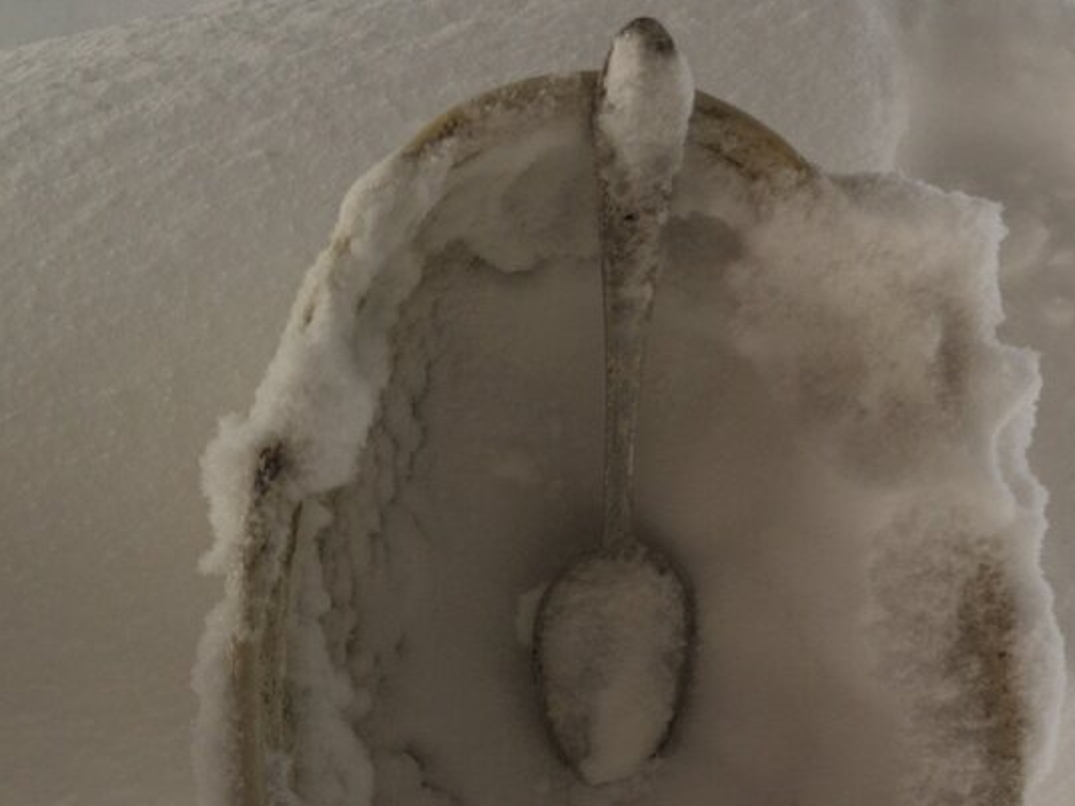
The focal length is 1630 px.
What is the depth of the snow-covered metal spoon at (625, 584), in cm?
48.2
